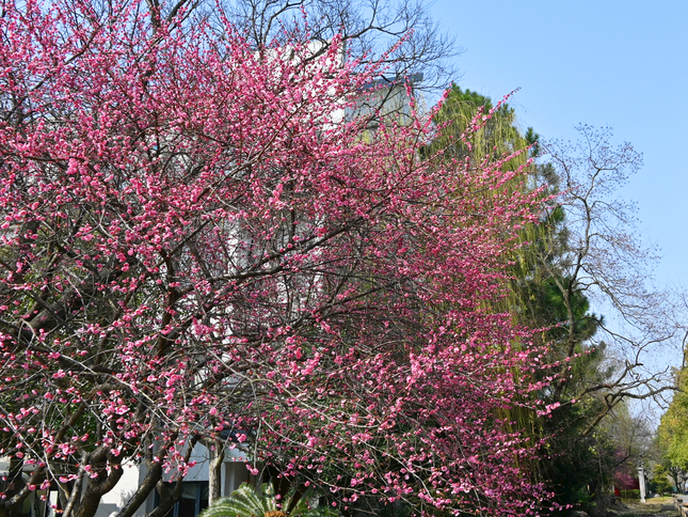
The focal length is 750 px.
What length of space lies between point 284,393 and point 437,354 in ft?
5.22

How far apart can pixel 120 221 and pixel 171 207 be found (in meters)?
0.62

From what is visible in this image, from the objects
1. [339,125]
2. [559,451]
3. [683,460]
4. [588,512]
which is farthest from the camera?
[683,460]

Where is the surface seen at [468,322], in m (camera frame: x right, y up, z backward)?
(1.37, -0.69, -8.13)

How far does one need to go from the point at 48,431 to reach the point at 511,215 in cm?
546

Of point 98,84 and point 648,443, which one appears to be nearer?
point 98,84

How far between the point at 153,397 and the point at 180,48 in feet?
12.4

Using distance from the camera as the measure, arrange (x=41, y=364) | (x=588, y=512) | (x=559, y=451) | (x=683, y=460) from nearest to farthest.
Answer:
(x=41, y=364) < (x=559, y=451) < (x=588, y=512) < (x=683, y=460)

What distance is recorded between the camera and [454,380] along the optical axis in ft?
23.7

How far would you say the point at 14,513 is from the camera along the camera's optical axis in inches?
325

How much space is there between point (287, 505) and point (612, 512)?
27079mm

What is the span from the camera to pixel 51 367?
22.0 ft

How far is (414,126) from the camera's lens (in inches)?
316

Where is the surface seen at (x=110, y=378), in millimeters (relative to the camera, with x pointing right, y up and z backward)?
(-1894, -974, -6409)

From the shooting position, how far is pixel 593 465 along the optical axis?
24.0 m

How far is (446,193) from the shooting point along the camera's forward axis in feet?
26.1

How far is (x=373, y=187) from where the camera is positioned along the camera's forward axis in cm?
750

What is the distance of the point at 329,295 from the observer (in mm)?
7734

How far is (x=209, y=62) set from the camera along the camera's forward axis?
790 cm

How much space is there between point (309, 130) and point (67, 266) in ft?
8.43

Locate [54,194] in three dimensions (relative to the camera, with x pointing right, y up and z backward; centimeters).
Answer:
(-258, 58, -702)

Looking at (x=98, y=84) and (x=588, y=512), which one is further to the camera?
(x=588, y=512)

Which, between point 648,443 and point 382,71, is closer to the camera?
point 382,71
